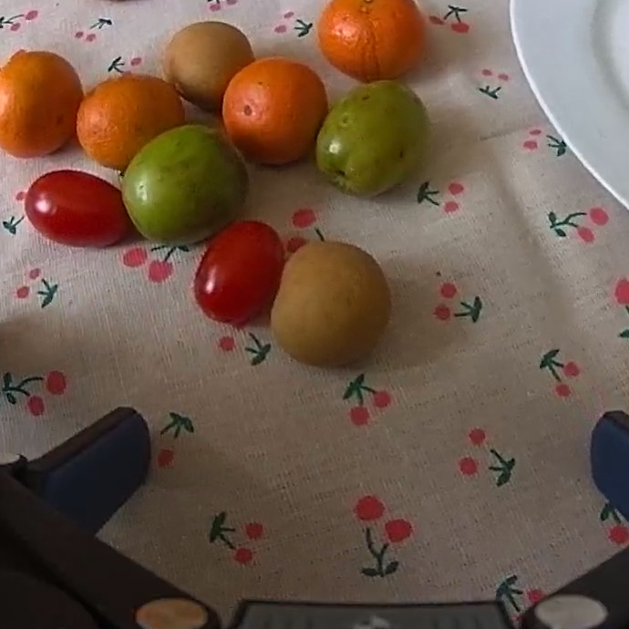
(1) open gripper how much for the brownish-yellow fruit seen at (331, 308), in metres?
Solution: roughly 0.025 m
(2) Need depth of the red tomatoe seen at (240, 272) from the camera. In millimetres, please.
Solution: roughly 157 mm
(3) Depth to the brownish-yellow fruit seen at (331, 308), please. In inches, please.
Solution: roughly 5.8 in
